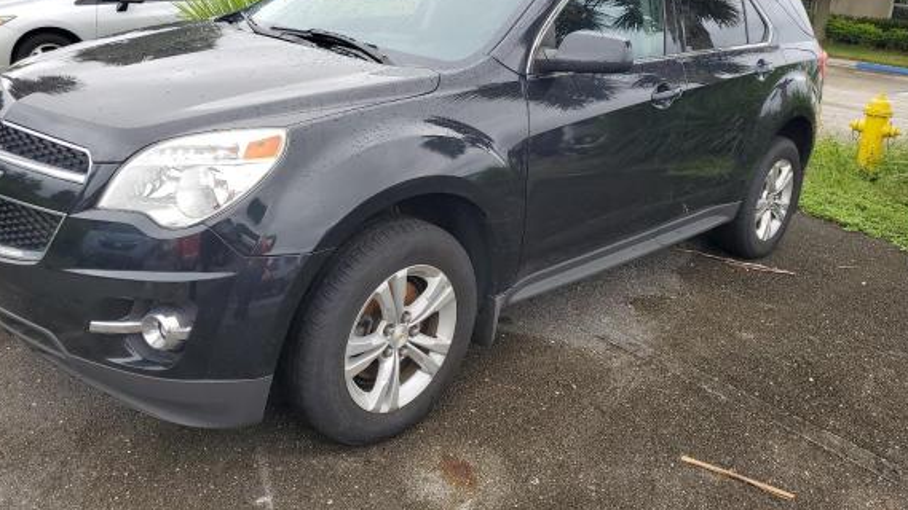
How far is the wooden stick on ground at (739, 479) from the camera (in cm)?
277.7
